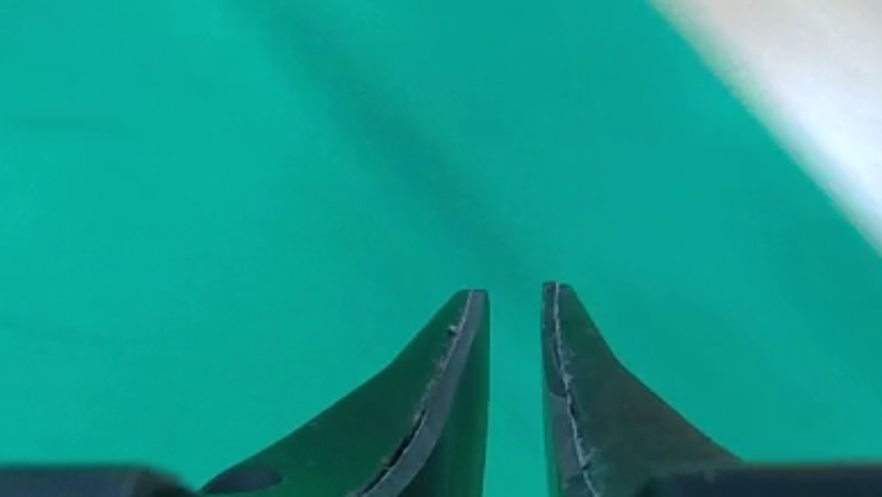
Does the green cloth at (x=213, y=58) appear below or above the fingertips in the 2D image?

above

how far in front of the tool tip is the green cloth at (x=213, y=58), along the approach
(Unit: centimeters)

roughly 12.1cm

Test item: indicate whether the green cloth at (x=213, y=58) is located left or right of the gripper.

left

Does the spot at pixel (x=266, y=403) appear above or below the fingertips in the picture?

below

